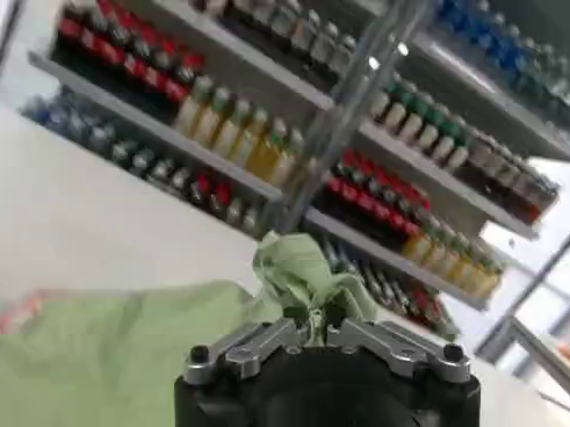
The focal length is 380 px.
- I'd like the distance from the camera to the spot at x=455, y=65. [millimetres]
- 1307 millimetres.
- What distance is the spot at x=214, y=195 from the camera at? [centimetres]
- It's about 137.2 centimetres away.
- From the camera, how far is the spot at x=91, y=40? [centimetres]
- Around 117.2 centimetres.
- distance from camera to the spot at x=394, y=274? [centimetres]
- Looks like 171.1 centimetres.
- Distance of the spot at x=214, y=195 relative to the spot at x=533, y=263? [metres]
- Just about 2.035 metres.
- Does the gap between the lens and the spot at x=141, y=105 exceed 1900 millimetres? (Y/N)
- N
